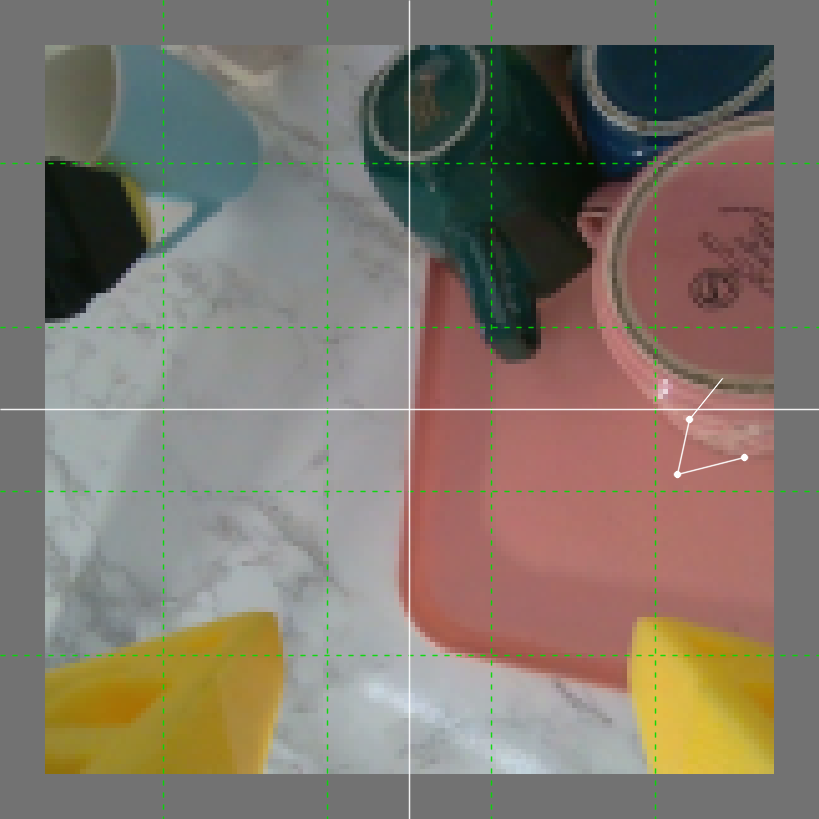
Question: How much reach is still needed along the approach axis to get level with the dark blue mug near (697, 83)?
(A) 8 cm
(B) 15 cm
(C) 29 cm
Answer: (B)

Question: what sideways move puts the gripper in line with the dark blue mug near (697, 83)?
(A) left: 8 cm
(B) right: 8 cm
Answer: (B)

